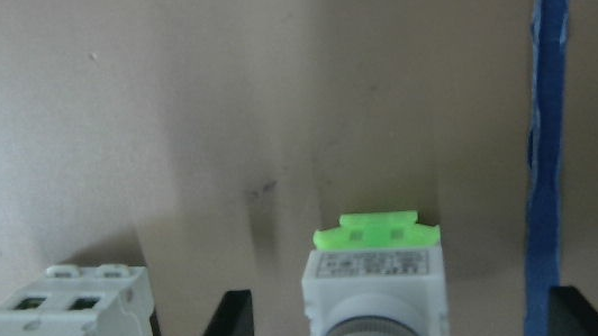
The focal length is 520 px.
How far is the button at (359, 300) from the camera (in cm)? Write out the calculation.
Physical span: about 3.6 cm
Opposite edges: (303, 303), (446, 296)
Span in the image = sqrt((446 - 303)^2 + (303 - 296)^2) = 143 px
Depth = focal length * physical span / span in the image = 520 * 3.6 / 143 = 13.1 cm
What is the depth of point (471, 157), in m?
0.155
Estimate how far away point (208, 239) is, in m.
0.171
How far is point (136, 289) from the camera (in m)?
0.170
